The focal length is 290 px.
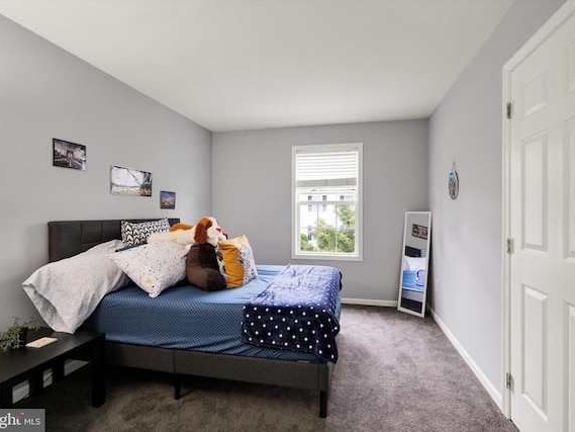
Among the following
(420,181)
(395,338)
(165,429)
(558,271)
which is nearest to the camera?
(558,271)

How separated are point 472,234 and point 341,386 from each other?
165cm

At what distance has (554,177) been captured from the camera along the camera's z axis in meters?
1.36

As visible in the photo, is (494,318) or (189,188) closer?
(494,318)

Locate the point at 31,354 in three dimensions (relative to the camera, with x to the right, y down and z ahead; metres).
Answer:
(-1.49, 0.81, 1.74)

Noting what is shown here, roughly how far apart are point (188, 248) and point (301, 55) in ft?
6.55

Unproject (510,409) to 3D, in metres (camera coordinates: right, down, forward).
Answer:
(1.41, 1.22, 1.77)

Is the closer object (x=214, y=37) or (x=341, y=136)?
(x=214, y=37)

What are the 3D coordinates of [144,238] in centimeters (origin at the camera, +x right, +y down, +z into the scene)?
(-142, 22, 293)

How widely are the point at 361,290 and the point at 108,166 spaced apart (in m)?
3.48

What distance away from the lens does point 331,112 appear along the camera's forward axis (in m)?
3.77

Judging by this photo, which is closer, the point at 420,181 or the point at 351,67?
the point at 351,67

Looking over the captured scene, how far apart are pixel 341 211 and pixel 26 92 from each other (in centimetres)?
358

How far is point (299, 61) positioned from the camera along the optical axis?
2535mm

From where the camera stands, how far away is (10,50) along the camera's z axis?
2.09 m

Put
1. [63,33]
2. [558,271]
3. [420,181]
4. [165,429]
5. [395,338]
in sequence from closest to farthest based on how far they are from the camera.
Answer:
[558,271] < [165,429] < [63,33] < [395,338] < [420,181]

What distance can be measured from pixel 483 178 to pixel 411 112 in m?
1.92

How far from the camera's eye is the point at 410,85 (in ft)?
9.76

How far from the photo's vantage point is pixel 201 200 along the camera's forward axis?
446 centimetres

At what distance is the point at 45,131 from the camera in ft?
7.53

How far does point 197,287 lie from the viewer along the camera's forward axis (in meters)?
2.41

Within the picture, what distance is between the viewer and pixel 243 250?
268cm

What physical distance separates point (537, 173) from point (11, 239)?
3338mm
